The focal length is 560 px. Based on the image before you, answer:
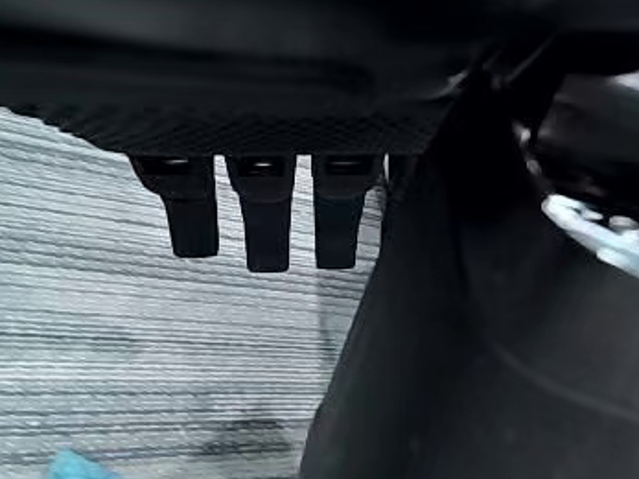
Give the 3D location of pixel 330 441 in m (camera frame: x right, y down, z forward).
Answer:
(0.002, 0.030, 0.085)

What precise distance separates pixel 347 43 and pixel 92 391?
387mm

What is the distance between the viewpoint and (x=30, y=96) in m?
0.066

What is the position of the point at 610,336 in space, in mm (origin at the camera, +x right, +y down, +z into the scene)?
(30, 10, 57)

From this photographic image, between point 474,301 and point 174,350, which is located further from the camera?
point 174,350

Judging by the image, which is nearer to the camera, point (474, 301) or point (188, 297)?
point (474, 301)

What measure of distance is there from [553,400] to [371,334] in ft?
0.082

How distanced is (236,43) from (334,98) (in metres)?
0.015

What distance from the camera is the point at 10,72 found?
0.061 m

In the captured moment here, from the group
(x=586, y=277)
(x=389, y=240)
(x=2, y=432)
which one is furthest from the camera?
(x=2, y=432)

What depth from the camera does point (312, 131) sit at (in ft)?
0.267

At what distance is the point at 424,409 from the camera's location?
7.0 cm

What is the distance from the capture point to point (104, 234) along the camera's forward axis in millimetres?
411

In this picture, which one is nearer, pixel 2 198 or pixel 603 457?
pixel 603 457

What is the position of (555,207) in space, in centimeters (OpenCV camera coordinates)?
(2.4, -0.3, 5.7)

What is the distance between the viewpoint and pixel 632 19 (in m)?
0.056

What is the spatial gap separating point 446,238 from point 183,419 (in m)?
0.393

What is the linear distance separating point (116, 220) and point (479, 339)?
39.4 cm

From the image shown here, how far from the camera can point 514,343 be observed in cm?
6.1

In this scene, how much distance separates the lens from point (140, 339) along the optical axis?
1.350ft

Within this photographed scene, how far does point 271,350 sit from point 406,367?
398 mm

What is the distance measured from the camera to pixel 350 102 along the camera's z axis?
0.072 metres

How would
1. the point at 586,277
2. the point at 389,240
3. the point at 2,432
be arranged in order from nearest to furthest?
1. the point at 586,277
2. the point at 389,240
3. the point at 2,432
